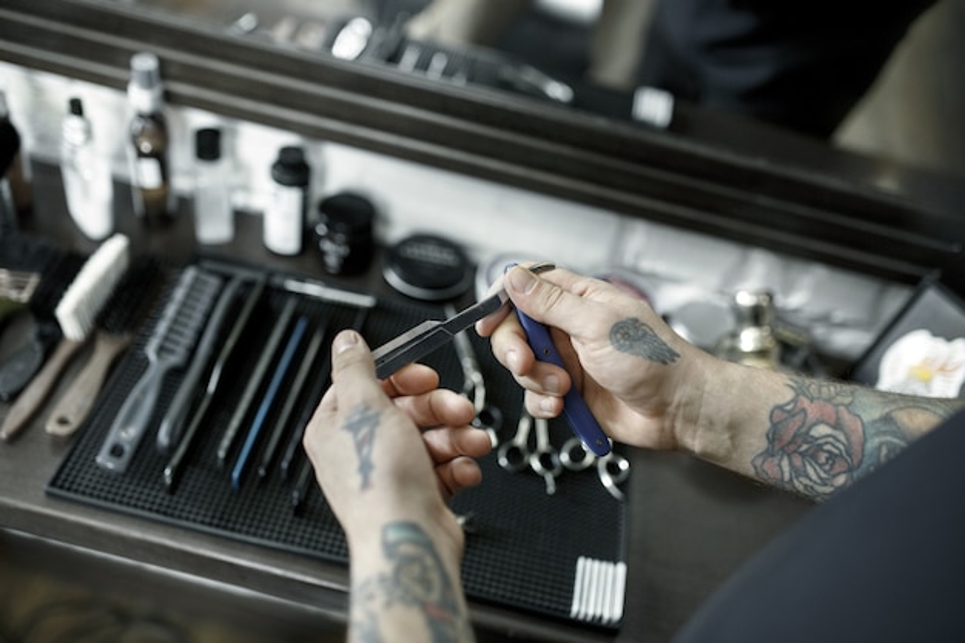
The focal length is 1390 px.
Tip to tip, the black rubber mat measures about 41.3 centimeters.
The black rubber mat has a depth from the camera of 103.6 centimeters.
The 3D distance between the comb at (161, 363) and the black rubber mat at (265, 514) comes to 15.6 centimeters.
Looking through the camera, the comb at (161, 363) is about 109.7 centimeters away.
